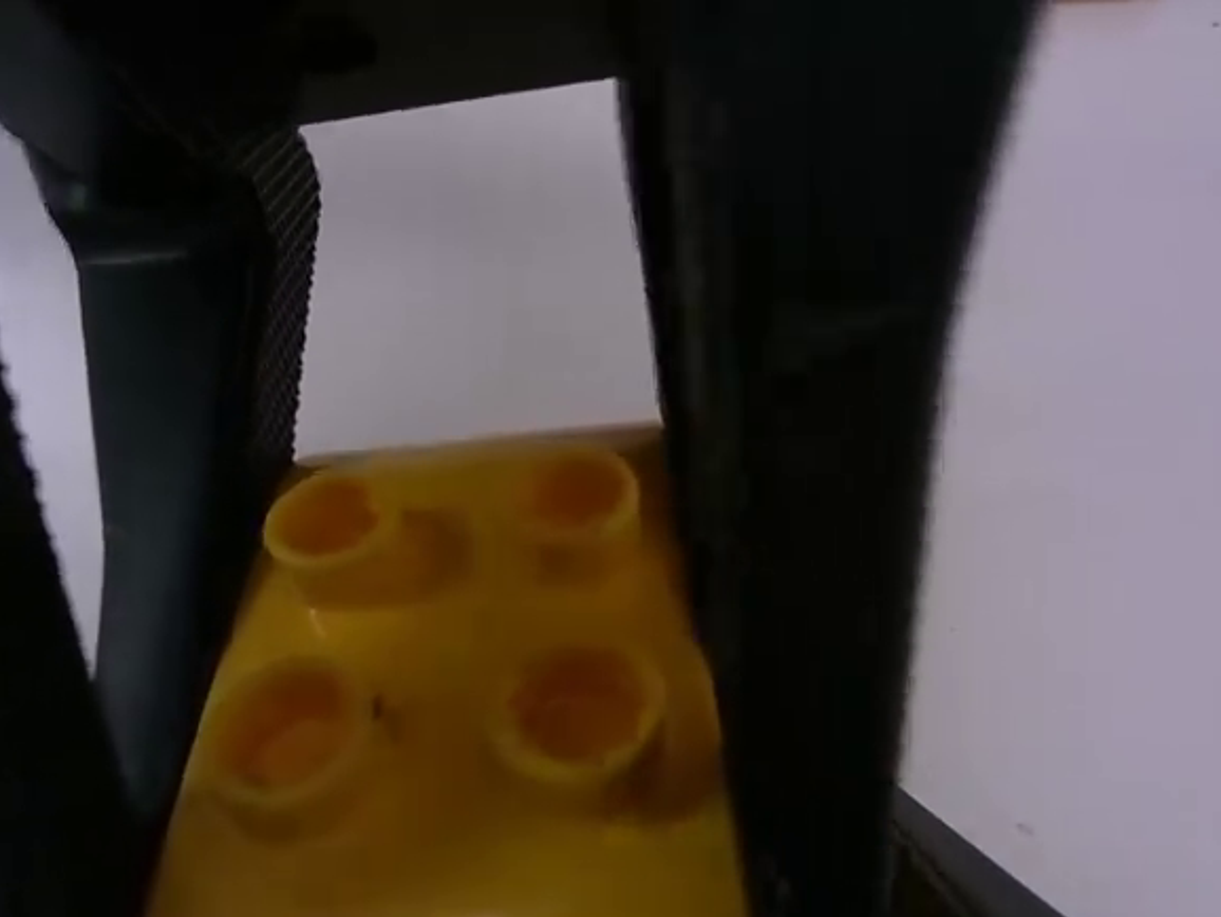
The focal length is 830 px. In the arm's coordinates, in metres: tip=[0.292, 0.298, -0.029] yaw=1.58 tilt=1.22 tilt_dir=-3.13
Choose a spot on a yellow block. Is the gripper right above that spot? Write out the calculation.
Yellow block: at (448, 700)
Going straight down, the gripper lands at: (579, 820)
Offset right in the image ≈ -0.009 m
Offset up in the image ≈ -0.010 m (measured parallel to the ground, though from here the point appears above the landing spot)
Image right, in the arm's axes = (cos(yaw), sin(yaw)) = (cos(1.58), sin(1.58)) = (-0.009, 1.000)
Image up, in the arm's axes = (-sin(yaw), cos(yaw)) = (-1.000, -0.009)
Move = offset right × image right + offset up × image up = -0.009 × (-0.009, 1.000) + (-0.010) × (-1.000, -0.009) = (0.010, -0.009) m
Goal = tip + move = (0.292, 0.298) + (0.010, -0.009) = (0.302, 0.289) m
Distance to move = √(0.010² + (-0.009)²) = 0.013 m
Lined up (within 0.02 m)? 0.013 < 0.02, so yes
